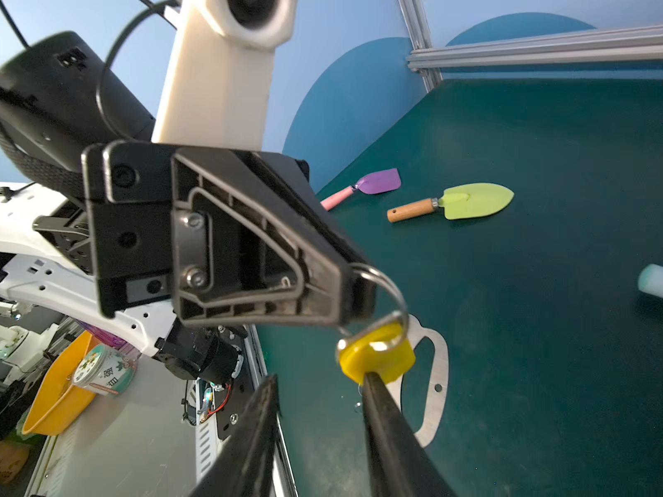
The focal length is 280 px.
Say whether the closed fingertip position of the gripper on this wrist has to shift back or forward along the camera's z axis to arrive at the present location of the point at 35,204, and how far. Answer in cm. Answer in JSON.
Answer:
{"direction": "forward", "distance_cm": 10.8}

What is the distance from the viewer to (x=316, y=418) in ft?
1.258

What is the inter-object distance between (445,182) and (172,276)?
1.631ft

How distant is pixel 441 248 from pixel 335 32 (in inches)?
20.77

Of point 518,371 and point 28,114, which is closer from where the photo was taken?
point 28,114

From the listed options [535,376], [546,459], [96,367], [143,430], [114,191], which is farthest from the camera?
[96,367]

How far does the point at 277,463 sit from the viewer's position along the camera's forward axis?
1.235ft

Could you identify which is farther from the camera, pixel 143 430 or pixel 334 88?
pixel 334 88

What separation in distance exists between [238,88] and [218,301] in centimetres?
7.7

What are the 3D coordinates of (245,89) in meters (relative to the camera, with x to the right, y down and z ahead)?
(-0.034, -0.060, 0.106)

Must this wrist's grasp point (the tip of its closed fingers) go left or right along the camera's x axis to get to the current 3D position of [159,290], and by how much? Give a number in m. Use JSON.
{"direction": "left", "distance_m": 0.065}

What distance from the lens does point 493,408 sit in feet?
0.979

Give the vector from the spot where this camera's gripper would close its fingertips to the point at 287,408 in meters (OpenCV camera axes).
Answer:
(-0.058, 0.169, 0.316)

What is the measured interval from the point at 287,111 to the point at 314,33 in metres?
0.169

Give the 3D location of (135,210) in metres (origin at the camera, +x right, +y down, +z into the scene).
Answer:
(-0.073, -0.014, 0.100)

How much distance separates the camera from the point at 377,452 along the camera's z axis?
0.224ft

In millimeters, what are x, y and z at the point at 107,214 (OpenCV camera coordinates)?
(-81, -12, 96)

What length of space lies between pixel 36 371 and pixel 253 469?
1.448 metres

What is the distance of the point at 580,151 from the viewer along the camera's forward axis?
16.17 inches

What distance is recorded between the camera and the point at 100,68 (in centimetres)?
13.3

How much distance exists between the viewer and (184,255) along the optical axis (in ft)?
0.349

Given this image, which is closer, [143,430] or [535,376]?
[535,376]

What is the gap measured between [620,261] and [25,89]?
504mm

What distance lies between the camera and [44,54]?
12.3 cm

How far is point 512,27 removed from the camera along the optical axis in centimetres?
52.6

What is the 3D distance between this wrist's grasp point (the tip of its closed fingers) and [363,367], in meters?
0.018

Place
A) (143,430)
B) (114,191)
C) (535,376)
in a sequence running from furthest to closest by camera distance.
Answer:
1. (143,430)
2. (535,376)
3. (114,191)
